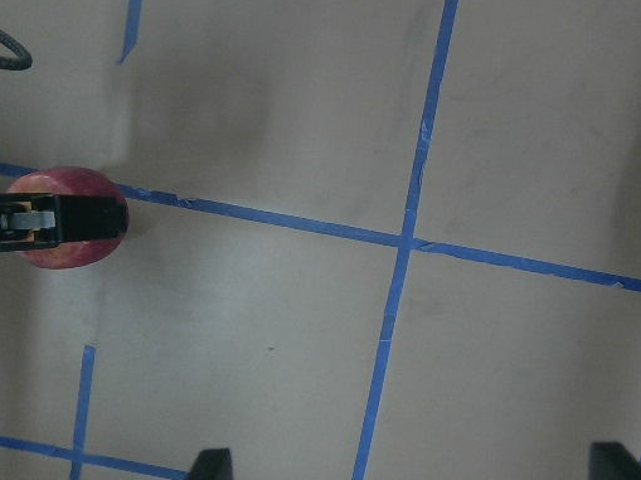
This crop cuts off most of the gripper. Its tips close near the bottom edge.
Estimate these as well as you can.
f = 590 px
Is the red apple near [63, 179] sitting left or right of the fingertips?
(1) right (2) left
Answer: 2
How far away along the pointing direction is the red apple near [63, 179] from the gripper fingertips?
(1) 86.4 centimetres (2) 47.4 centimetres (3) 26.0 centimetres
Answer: 3
